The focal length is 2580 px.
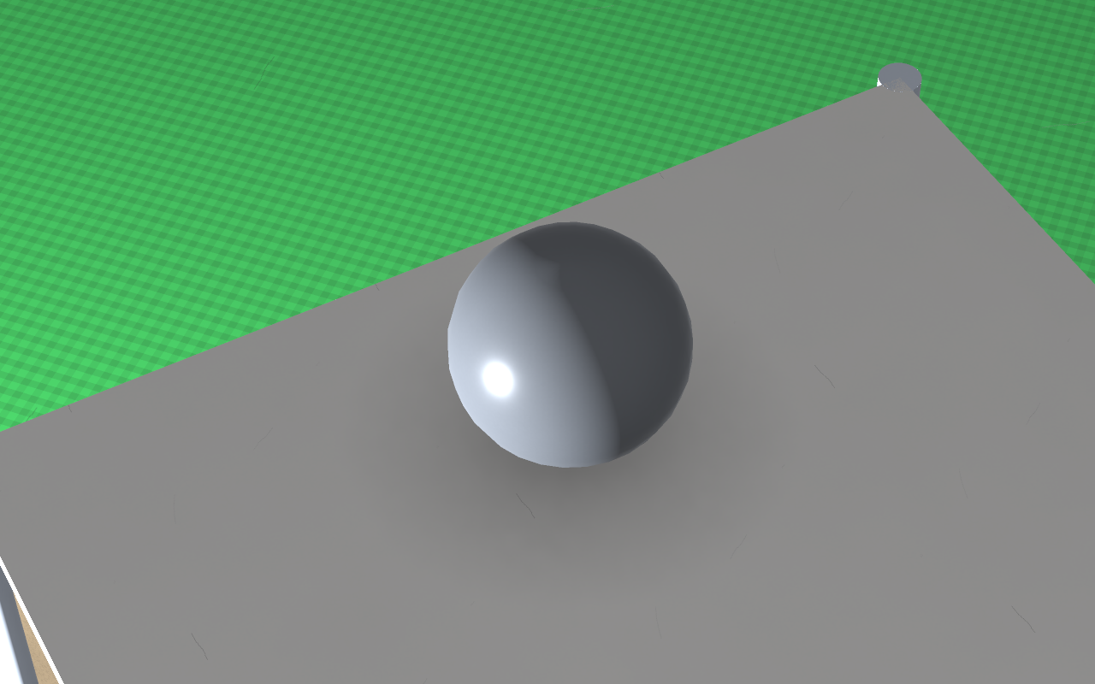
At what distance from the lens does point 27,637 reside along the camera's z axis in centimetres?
124.1

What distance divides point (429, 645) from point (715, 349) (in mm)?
130

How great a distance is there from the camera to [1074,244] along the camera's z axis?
60.02 inches

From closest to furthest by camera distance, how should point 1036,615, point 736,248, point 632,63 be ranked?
point 1036,615 → point 736,248 → point 632,63

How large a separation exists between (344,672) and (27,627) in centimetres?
59.9

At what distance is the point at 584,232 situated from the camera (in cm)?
68.7

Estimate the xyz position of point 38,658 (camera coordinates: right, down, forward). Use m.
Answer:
(-0.247, 0.154, 1.251)

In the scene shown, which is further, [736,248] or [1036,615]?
[736,248]

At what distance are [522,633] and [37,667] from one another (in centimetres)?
63.5

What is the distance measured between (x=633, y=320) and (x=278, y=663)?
12.9cm

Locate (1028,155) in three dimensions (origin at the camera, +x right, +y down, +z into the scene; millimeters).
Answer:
(294, -114, 1575)

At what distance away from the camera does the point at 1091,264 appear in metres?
1.514

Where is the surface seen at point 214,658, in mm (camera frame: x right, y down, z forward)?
(-87, 83, 674)

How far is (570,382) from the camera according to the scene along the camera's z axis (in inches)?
26.34

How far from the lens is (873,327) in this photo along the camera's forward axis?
74.9cm

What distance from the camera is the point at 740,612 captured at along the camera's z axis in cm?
68.2

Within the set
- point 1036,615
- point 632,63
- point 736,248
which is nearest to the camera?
point 1036,615

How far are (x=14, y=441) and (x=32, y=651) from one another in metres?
0.549

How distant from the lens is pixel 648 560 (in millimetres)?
694

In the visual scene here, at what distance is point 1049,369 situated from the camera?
0.737 metres

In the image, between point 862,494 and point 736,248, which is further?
point 736,248

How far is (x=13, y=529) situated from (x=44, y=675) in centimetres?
57.8

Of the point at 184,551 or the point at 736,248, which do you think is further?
the point at 736,248
